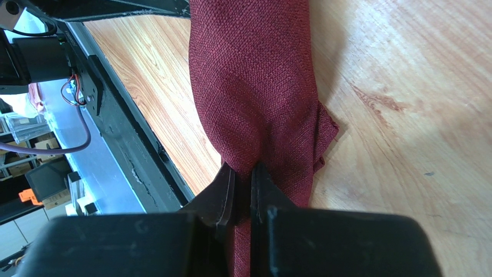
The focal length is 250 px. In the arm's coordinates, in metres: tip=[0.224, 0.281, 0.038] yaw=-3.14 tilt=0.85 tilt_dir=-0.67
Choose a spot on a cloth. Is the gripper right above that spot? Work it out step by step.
Cloth: pixel (269, 124)
Going straight down, the gripper lands at: (268, 151)
Offset right in the picture: about 0.018 m
Offset up in the picture: about 0.030 m
Picture right, in the arm's axes = (cos(yaw), sin(yaw)) = (cos(-3.14), sin(-3.14)) = (-1.000, -0.002)
Picture up, in the arm's axes = (-sin(yaw), cos(yaw)) = (0.002, -1.000)
Move = offset right * picture right + offset up * picture up = 0.018 * (-1.000, -0.002) + 0.030 * (0.002, -1.000) = (-0.018, -0.030) m
New position = tip + move = (0.224, 0.281) + (-0.018, -0.030) = (0.206, 0.251) m
Distance to move = sqrt((-0.018)^2 + (-0.030)^2) = 0.035 m
Lined up (within 0.02 m)? 0.035 >= 0.02, so no
